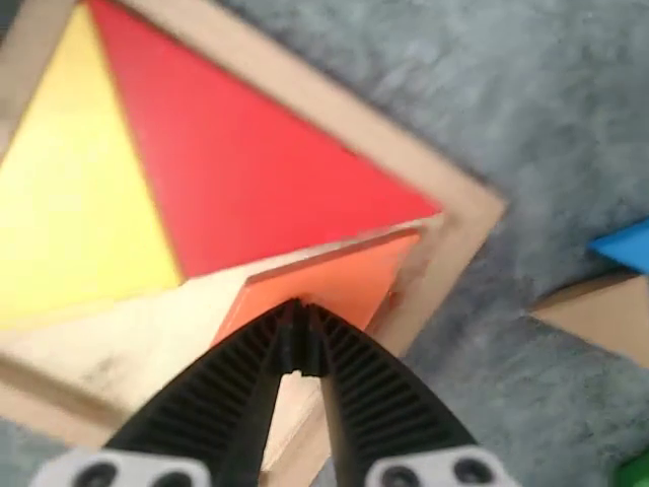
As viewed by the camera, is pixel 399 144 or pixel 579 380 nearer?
pixel 399 144

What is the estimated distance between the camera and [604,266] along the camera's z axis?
0.441 feet

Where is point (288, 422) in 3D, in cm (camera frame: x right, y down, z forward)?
(-0.9, 5.6, 14.0)

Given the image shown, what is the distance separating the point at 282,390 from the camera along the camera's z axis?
0.138 meters

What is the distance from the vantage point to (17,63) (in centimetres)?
10.7

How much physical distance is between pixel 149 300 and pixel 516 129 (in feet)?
0.360

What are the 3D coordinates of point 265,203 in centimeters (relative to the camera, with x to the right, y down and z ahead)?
(-1.4, -0.9, 11.9)

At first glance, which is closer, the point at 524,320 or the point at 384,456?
the point at 384,456

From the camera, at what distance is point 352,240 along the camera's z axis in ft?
0.414

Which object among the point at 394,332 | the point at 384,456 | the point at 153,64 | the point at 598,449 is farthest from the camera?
the point at 598,449

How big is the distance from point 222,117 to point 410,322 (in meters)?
0.073

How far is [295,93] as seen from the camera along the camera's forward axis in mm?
110

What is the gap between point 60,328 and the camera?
129mm

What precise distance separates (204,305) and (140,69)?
0.063 m

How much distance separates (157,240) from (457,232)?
79mm

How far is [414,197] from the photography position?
120 mm

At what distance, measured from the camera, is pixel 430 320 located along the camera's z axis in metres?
0.137

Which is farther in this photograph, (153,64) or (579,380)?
(579,380)

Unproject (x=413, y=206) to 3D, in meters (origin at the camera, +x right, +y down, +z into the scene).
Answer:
(0.025, -0.008, 0.120)

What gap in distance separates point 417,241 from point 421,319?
21 millimetres

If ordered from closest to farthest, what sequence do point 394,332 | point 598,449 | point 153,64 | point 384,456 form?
point 384,456 < point 153,64 < point 394,332 < point 598,449

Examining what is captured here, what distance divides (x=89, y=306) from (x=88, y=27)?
70 mm

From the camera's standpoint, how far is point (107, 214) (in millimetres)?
117
